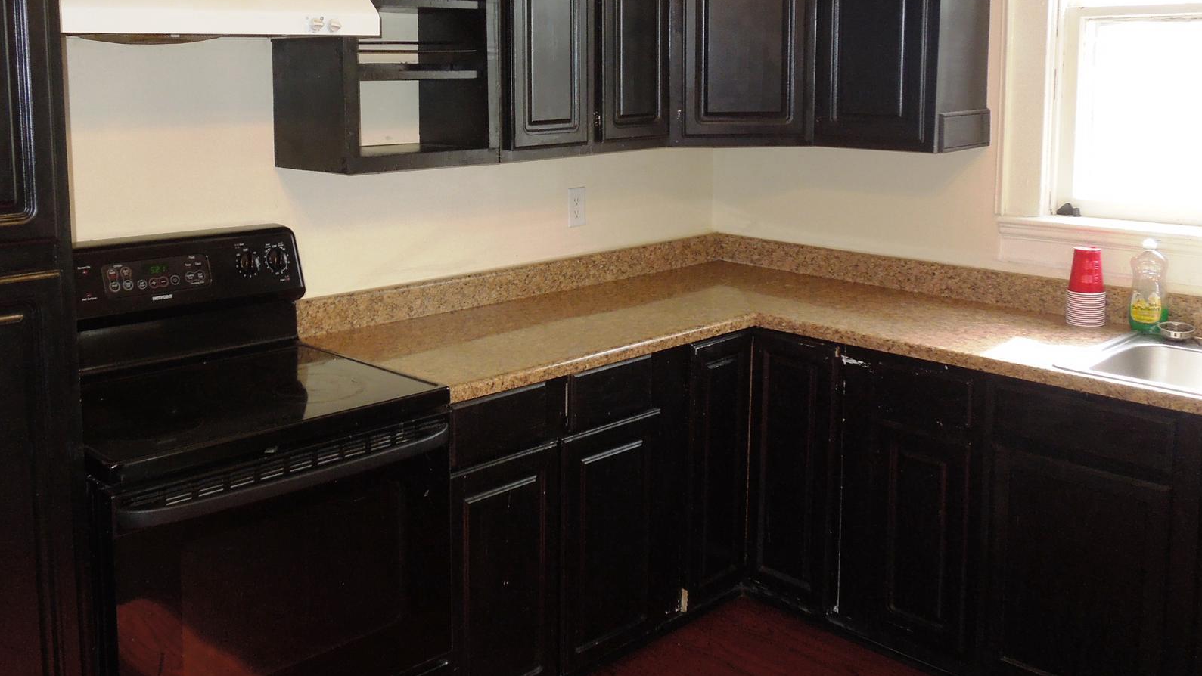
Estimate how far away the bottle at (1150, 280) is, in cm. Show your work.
Opposite edges: (1148, 237), (1148, 334)
Physical size ≈ 25.0 cm
Size in pixels = 334 - 237 = 97 px
Focal length ≈ 1120 px
Depth = focal length * physical size / size in pixels = 1120 * 25.0 / 97 = 288.7 cm
